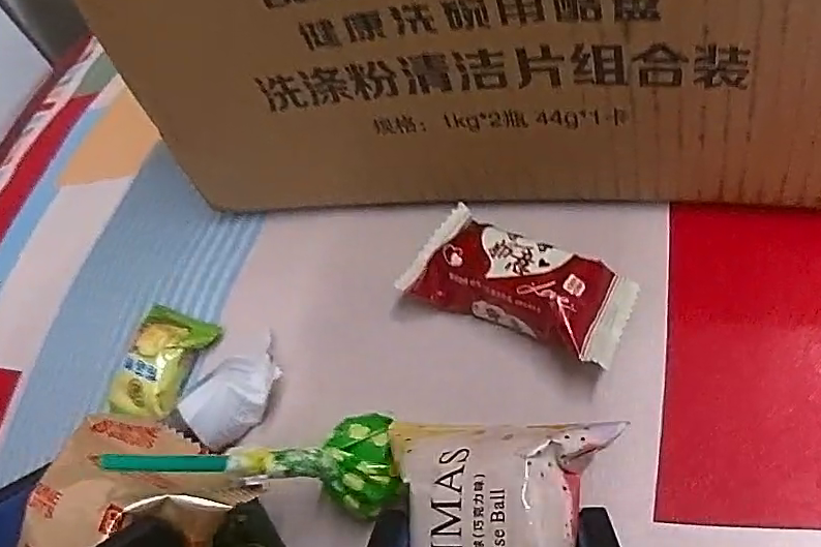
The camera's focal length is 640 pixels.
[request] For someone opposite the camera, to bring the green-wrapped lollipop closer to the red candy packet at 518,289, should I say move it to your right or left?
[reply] Left.
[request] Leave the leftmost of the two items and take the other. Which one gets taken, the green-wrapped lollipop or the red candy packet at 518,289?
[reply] The red candy packet.
